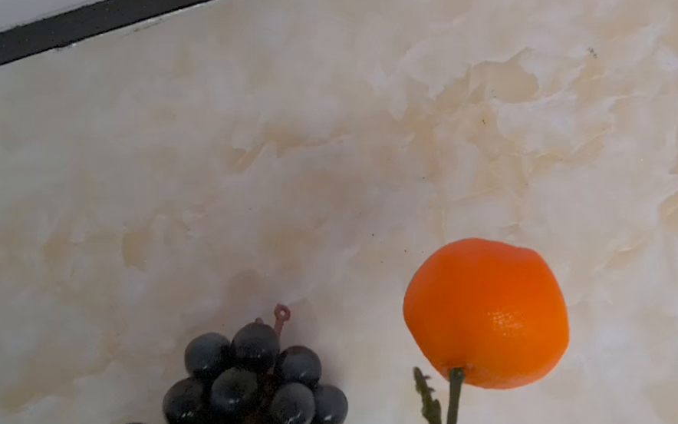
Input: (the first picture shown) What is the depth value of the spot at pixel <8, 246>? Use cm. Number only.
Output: 28.6
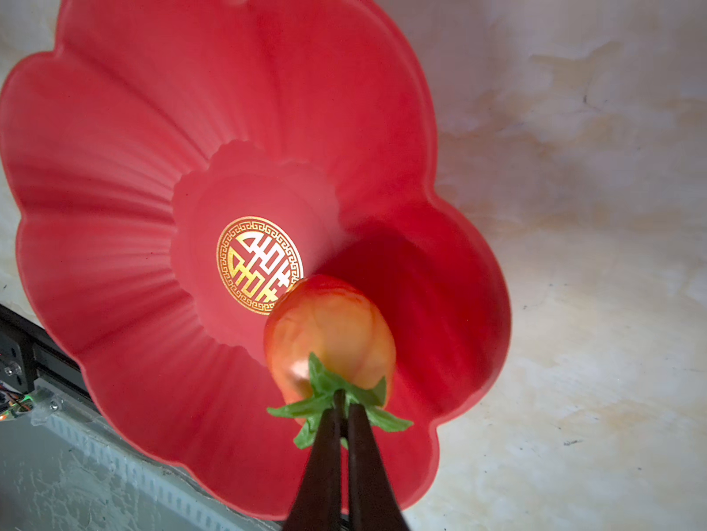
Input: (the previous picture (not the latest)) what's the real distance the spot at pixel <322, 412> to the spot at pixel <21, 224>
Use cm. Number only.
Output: 17.7
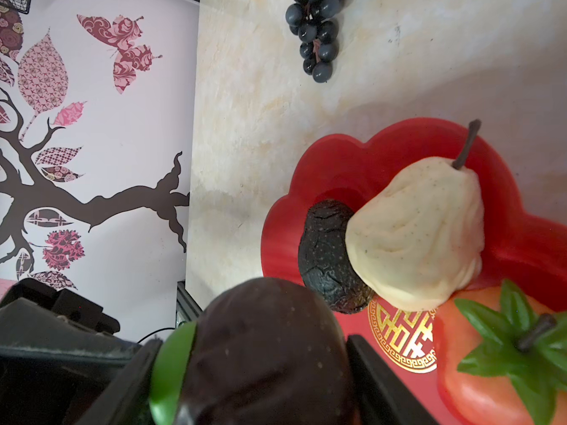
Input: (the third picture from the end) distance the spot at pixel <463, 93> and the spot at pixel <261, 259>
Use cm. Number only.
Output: 12.8
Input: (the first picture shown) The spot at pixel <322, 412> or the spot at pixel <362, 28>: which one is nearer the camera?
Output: spot at pixel <322, 412>
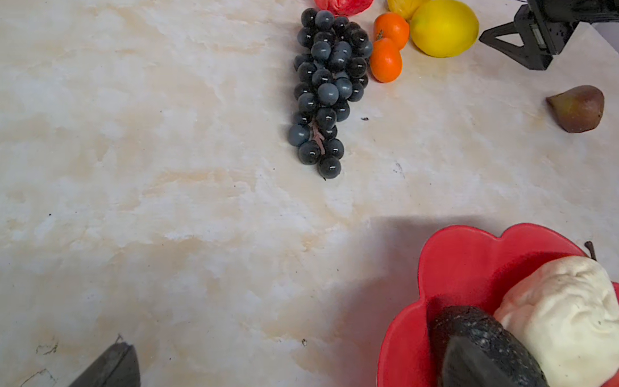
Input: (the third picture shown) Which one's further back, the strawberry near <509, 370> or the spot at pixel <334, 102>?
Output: spot at pixel <334, 102>
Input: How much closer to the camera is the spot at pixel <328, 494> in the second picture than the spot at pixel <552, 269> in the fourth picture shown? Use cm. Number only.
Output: 21.0
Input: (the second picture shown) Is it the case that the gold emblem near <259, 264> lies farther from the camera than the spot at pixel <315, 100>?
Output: yep
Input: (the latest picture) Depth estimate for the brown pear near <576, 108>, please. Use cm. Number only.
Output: 45.9
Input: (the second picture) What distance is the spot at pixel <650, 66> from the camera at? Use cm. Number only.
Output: 10.9
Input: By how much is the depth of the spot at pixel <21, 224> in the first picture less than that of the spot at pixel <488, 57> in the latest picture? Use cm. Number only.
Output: 23.4
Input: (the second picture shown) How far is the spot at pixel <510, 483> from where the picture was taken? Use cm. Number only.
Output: 18.5
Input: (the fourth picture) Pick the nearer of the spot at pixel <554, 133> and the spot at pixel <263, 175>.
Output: spot at pixel <263, 175>
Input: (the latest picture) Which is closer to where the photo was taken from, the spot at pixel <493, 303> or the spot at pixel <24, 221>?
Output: spot at pixel <24, 221>
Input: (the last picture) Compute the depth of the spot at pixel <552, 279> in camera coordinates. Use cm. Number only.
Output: 26.5
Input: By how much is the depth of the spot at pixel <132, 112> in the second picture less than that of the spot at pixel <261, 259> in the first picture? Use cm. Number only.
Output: 11.4
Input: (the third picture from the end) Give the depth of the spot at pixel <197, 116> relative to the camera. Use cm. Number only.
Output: 14.8
